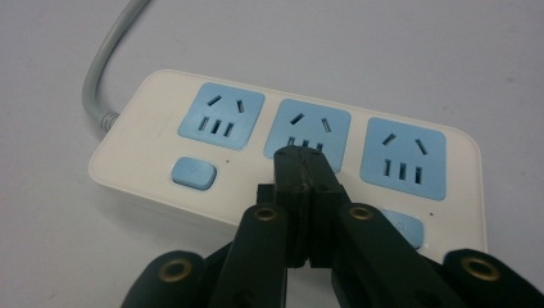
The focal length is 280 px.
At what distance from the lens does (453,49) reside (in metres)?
0.19

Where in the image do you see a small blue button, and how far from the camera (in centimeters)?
(194, 173), 11.7 centimeters

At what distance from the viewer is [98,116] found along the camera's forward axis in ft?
0.56

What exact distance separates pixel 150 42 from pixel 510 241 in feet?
0.81

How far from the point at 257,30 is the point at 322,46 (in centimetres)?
5.1

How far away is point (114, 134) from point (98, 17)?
6.04 inches

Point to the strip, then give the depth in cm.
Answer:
(159, 159), 12.3 cm

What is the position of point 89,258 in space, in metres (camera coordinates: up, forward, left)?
(-0.050, 0.131, 0.086)

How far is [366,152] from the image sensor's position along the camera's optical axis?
12.1 centimetres

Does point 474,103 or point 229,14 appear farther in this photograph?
point 229,14

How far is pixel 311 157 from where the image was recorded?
0.09 m

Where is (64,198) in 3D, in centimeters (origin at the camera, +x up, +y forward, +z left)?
(-2.4, 14.7, 11.0)

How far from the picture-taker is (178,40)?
206 mm

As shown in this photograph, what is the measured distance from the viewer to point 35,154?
16.1cm

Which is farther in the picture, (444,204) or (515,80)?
(515,80)

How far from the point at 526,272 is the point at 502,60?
136mm

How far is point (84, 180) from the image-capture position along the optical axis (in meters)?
0.15

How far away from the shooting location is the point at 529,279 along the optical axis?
0.397 feet

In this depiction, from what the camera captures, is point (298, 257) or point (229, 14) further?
point (229, 14)
